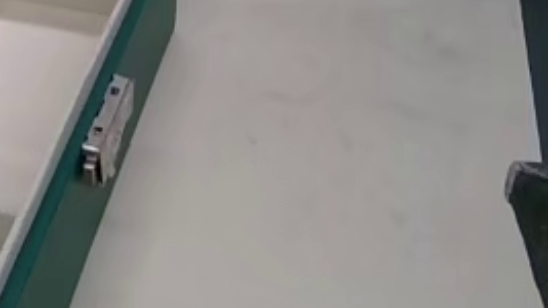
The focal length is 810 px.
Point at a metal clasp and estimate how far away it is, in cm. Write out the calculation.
Position in the image: (101, 146)
Endpoints: (92, 182), (122, 76)
Size in pixels = sqrt((122 - 92)**2 + (182 - 76)**2) = 110 px
Actual size ~ 3.4 cm
Depth = focal length * actual size / size in pixels = 810 * 3.4 / 110 = 25.0 cm
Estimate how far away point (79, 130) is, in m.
0.23
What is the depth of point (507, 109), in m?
0.33
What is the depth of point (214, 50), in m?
0.34
